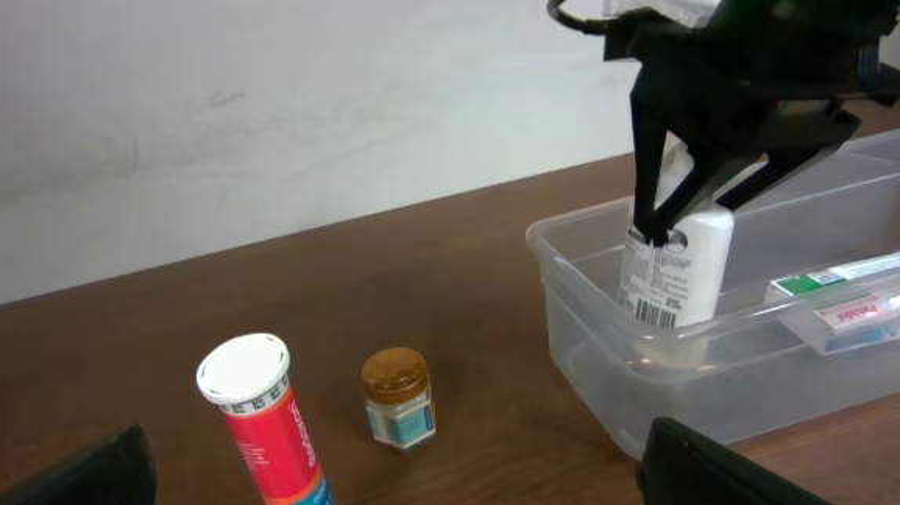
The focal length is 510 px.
(1) Does the left side of the frame lie nearer to the white bottle located at (x=673, y=275) than the right side does?
Solution: No
(2) Would shifting the white cap located at (x=247, y=363) a little to the right in the picture bring it closer to the white bottle located at (x=673, y=275) there?
Solution: Yes
(3) If both were the same real size, which would look bigger in the photo: the white cap located at (x=247, y=363) or the white bottle located at (x=673, y=275)?
Solution: The white cap
